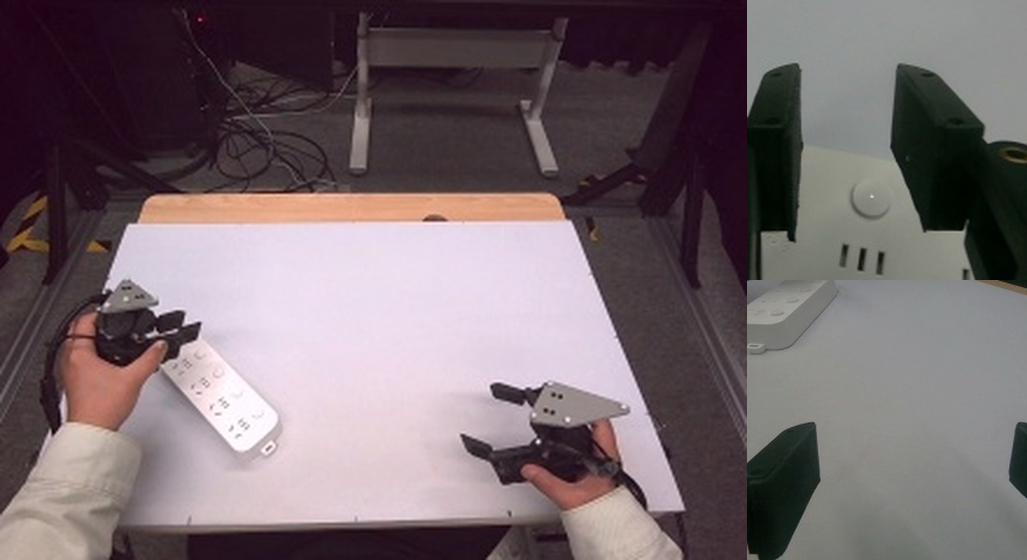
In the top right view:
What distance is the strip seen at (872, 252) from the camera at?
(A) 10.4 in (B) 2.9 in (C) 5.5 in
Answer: (C) 5.5 in
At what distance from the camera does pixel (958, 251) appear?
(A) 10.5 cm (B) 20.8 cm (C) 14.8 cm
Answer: (C) 14.8 cm
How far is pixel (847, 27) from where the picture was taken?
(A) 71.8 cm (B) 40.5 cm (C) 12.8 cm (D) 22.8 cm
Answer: (D) 22.8 cm
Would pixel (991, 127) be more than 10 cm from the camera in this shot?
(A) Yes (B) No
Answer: (A) Yes
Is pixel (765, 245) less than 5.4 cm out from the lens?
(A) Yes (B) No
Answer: (B) No
